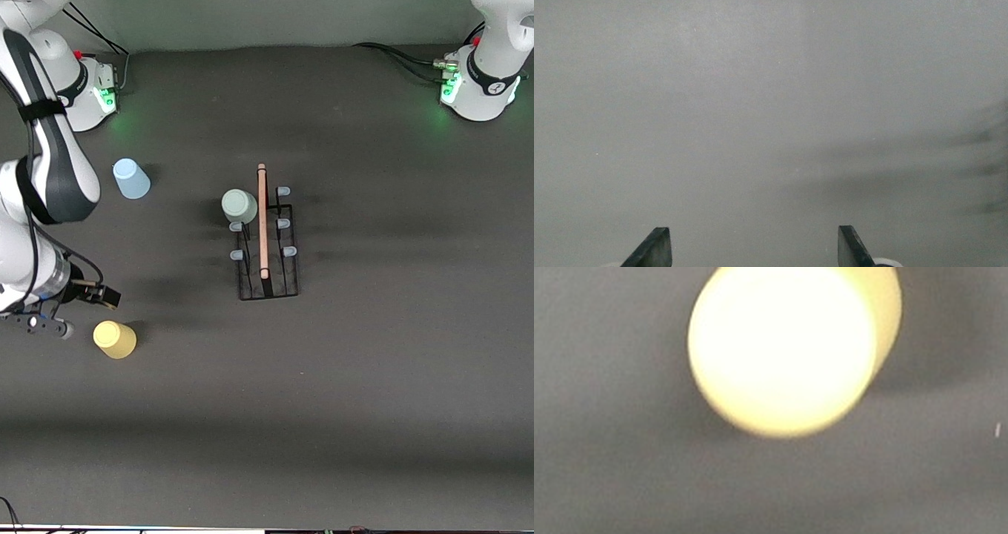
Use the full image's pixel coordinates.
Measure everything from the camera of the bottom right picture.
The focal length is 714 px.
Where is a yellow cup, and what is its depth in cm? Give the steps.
Position in the image: (794, 326)
Endpoints: (715, 271), (872, 376)
Span in pixels = √((872 - 715)² + (376 - 271)²) = 189 px
Real span ≈ 5.7 cm
Distance from the camera = focal length × real span / span in pixels = 714 × 5.7 / 189 = 21.5 cm
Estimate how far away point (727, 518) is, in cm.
31.1
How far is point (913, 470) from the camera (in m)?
0.304
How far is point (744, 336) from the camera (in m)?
0.210
